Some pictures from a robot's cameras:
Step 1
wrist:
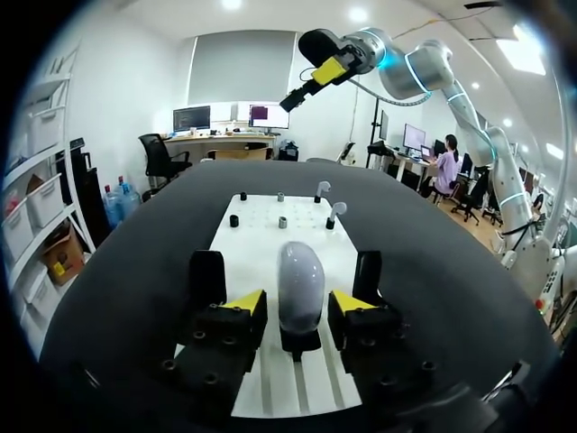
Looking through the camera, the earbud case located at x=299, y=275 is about 89 millimeters away.
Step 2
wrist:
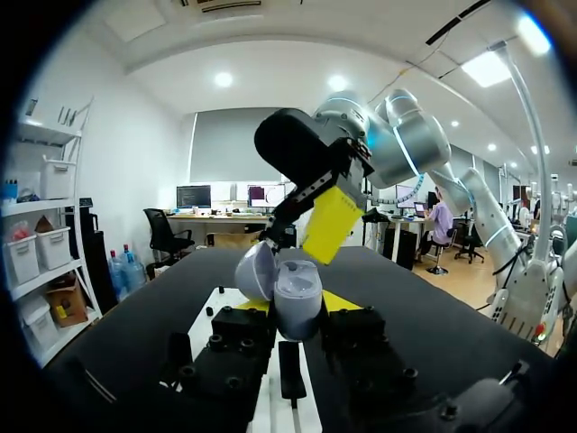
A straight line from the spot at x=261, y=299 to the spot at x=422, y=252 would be 3112 millimeters long.
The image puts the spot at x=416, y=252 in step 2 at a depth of 2600 millimeters.
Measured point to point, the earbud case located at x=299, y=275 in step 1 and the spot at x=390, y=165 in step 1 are 2808 millimeters apart.
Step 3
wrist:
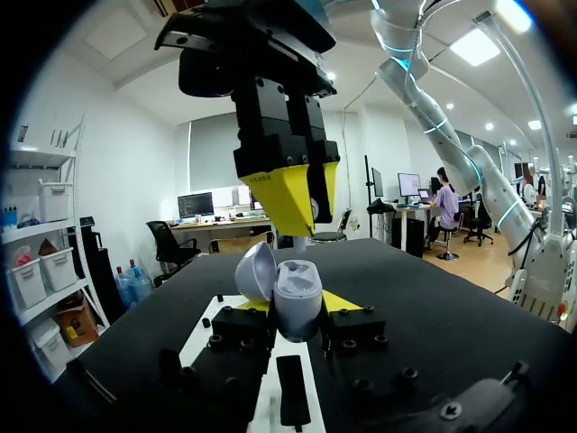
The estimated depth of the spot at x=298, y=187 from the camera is 78 millimeters.
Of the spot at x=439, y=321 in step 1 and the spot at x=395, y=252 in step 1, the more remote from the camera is the spot at x=395, y=252 in step 1.
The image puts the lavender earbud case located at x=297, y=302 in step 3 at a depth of 81 millimeters.
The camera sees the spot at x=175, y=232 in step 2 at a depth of 2514 millimeters.
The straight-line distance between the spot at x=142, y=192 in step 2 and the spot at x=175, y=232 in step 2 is 850 millimeters.
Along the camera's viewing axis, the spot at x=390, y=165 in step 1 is 2419 millimeters out.
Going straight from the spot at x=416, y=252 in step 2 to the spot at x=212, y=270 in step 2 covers 3060 millimeters.
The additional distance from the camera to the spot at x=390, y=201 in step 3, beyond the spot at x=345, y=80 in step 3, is 690 millimeters.
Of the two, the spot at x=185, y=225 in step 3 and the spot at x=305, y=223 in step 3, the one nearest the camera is the spot at x=305, y=223 in step 3.
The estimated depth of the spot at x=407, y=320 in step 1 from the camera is 127 millimeters.
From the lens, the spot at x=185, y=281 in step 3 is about 398 millimeters away.
